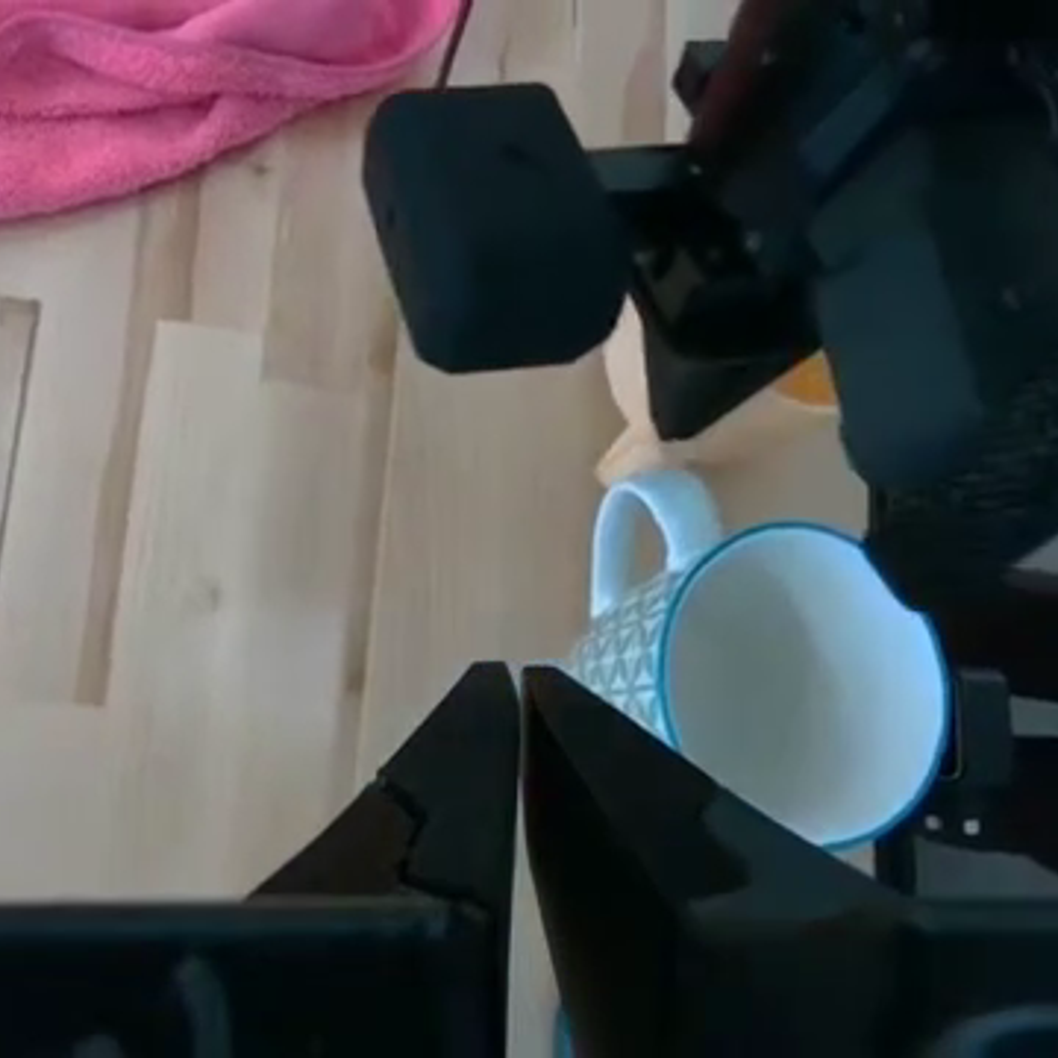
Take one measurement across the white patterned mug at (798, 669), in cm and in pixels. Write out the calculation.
True size ≈ 11.5 cm
Endpoints: (595, 533), (939, 763)
Size in the image = √((939 − 595)² + (763 − 533)²) = 414 px
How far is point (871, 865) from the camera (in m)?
0.378
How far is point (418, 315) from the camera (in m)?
0.180
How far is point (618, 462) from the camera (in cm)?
38.1
